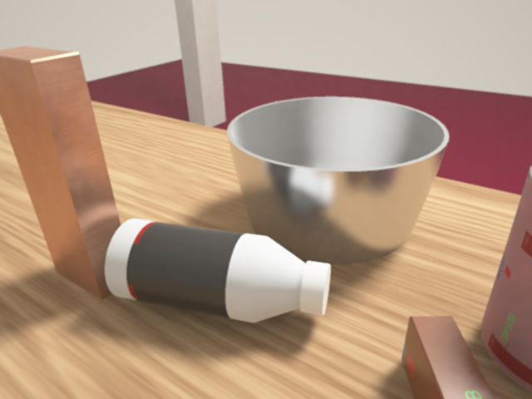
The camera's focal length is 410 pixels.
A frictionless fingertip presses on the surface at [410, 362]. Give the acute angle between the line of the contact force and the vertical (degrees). 90 deg
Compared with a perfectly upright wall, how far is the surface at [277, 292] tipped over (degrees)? 21 deg
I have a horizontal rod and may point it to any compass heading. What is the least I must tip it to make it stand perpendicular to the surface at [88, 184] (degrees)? 0 deg
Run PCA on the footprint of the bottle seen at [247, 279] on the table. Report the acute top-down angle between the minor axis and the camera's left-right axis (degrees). 73 deg
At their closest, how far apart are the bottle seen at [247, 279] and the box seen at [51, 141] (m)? 0.007 m
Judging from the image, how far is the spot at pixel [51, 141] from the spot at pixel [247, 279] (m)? 0.131 m
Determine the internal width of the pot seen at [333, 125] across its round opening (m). 0.164 m
